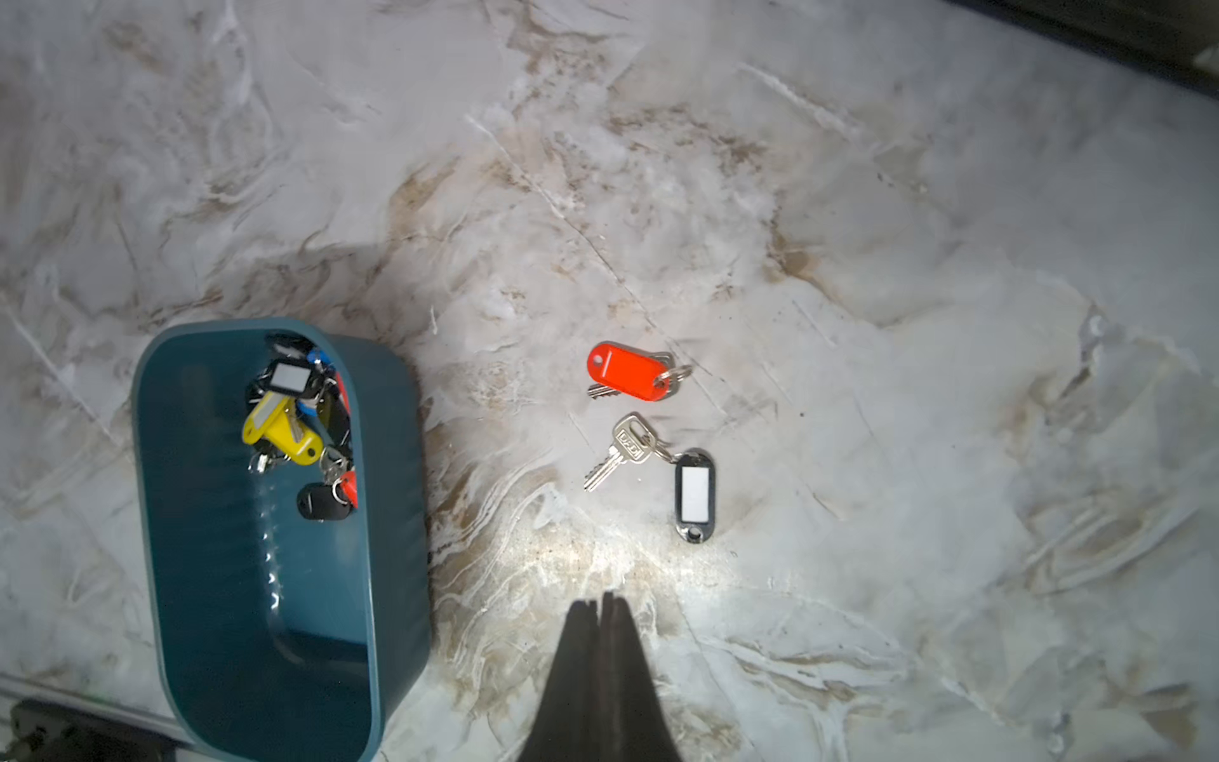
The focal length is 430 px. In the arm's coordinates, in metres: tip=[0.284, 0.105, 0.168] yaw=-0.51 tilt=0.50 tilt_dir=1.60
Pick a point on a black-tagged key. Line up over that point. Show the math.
Black-tagged key: at (696, 469)
Going straight down, the gripper lands at: (676, 465)
Error right in the image ≈ 0.010 m
Error up in the image ≈ -0.001 m
Image right, in the arm's axes = (cos(yaw), sin(yaw)) = (cos(-0.51), sin(-0.51)) = (0.873, -0.488)
Image up, in the arm's axes = (-sin(yaw), cos(yaw)) = (0.488, 0.873)
Move = error right · image right + error up · image up = 0.010 · (0.873, -0.488) + (-0.001) · (0.488, 0.873) = (0.008, -0.006) m
Target = tip + move = (0.284, 0.105) + (0.008, -0.006) = (0.292, 0.099) m
Length of the move = √(0.008² + (-0.006)²) = 0.010 m
Lined up before the move (within 0.02 m)? 0.010 < 0.02, so yes
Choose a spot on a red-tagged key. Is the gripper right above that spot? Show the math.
Red-tagged key: at (628, 371)
Going straight down, the gripper lands at: (676, 465)
Error right in the image ≈ -0.027 m
Error up in the image ≈ 0.049 m
Image right, in the arm's axes = (cos(yaw), sin(yaw)) = (cos(-0.51), sin(-0.51)) = (0.873, -0.488)
Image up, in the arm's axes = (-sin(yaw), cos(yaw)) = (0.488, 0.873)
Move = error right · image right + error up · image up = -0.027 · (0.873, -0.488) + 0.049 · (0.488, 0.873) = (0.000, 0.056) m
Target = tip + move = (0.284, 0.105) + (0.000, 0.056) = (0.284, 0.161) m
Length of the move = √(0.000² + 0.056²) = 0.056 m
Lined up (within 0.02 m)? 0.056 ≥ 0.02, so no
